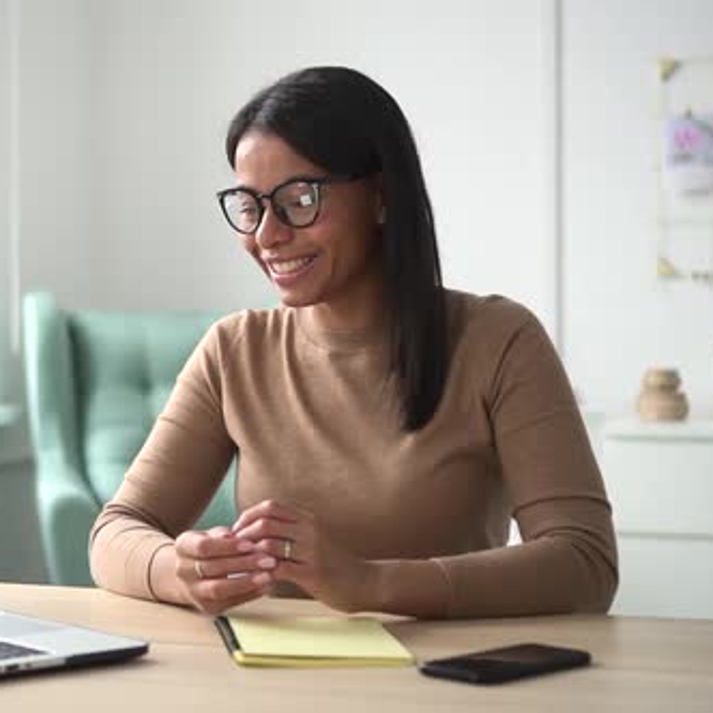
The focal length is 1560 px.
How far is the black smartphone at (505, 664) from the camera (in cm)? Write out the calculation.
Edges: (432, 677), (585, 650)
Real size across the line of sight ≈ 14.0 cm
Size in pixels = √((585 - 432)² + (677 - 650)²) = 155 px
Distance = focal length · real size / size in pixels = 1560 · 14.0 / 155 = 140.9 cm
